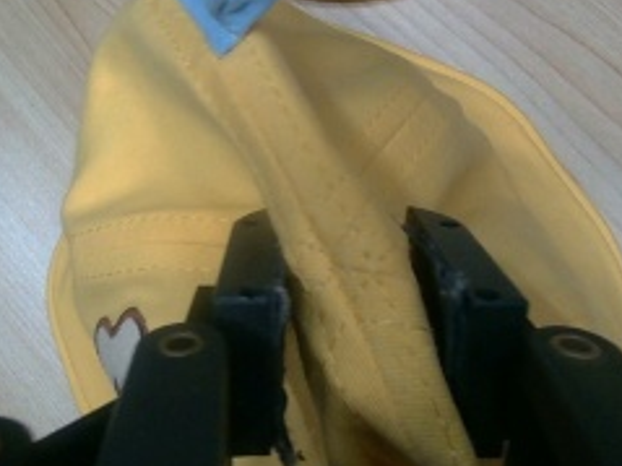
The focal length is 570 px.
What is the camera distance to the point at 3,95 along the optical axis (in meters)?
0.222

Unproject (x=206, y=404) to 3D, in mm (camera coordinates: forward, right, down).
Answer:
(61, -11, 19)

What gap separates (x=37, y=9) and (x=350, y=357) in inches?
8.56

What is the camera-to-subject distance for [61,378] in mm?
201

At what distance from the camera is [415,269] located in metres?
0.098

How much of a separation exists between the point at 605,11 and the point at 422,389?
19.8 cm

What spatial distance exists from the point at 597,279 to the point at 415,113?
0.094m

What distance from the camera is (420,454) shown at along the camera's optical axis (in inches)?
3.09

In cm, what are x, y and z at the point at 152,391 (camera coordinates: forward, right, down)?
(6.2, -1.8, 1.8)

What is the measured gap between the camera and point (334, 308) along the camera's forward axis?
0.085m

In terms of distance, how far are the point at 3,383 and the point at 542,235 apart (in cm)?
19.9

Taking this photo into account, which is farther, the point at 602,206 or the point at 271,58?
the point at 602,206

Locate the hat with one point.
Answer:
[350,141]

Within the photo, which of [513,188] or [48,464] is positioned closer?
[48,464]

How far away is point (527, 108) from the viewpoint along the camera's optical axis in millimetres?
212

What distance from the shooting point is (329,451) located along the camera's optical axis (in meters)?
0.085

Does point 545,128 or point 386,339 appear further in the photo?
point 545,128

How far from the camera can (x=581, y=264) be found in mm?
197
